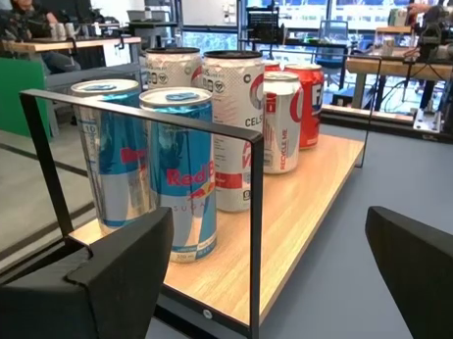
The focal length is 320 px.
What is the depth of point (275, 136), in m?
0.384
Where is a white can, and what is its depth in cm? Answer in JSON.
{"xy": [173, 63], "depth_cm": 29.7}
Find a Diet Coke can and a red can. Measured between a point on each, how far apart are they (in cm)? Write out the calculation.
Diet Coke can: at (281, 83), depth ≈ 37.1 cm
Red can: at (310, 72), depth ≈ 43.1 cm
Gap in the image plane ≈ 5.6 cm
Depth gap = 43.1 - 37.1 = 6.0 cm
Total distance = sqrt(gap in the image plane^2 + depth gap^2) = sqrt(5.6^2 + 6.0^2) = 8.2 cm
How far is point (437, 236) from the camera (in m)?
0.079
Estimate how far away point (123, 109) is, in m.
0.193
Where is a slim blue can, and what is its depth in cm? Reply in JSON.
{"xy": [114, 137], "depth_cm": 25.0}
